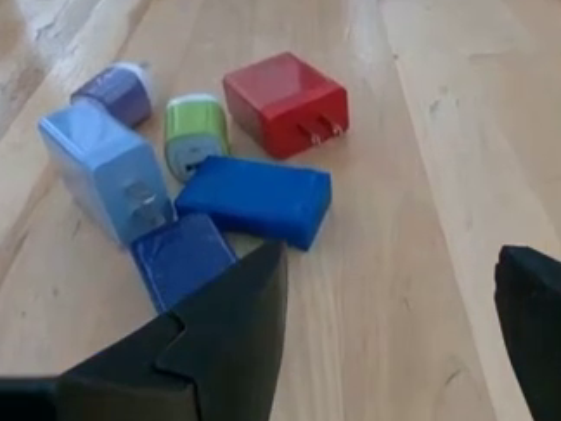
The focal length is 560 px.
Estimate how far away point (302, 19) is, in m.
0.42
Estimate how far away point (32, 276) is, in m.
0.23
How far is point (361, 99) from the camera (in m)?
0.33
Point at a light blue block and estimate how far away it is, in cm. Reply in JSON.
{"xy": [104, 170], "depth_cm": 22.3}
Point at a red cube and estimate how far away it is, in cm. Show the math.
Position in the image: (286, 101)
Opposite edges: (237, 124), (338, 83)
Apparent size = sqrt((338 - 237)^2 + (124 - 83)^2) = 109 px
Real size ≈ 5.9 cm
Distance = focal length * real size / apparent size = 560 * 5.9 / 109 = 30.3 cm
